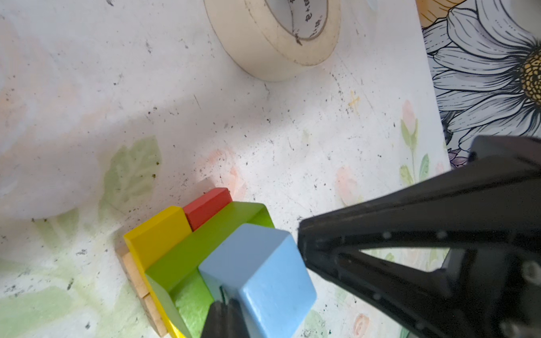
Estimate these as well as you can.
**Going by depth from the camera, is pixel <272, 195> the nearer one relative to pixel <446, 212>? Yes or no?**
No.

**How far off is pixel <286, 187> from whoever took this picture? Use a full sentence.**
From the lens, pixel <286, 187> is about 23.7 cm away.

**From pixel <38, 143>, how far is pixel <446, 212>? Use a full sentence.**
The distance separating pixel <38, 143> and pixel <446, 212> is roughly 17.1 cm.

